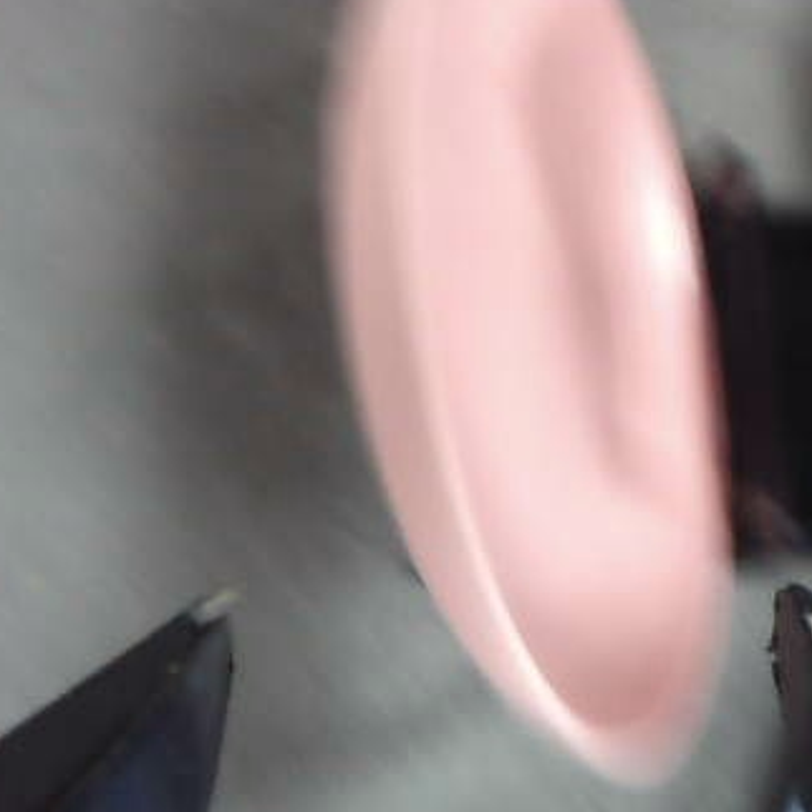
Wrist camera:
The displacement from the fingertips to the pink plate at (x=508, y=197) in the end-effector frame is 1 mm left, 9 mm up and 166 mm forward.
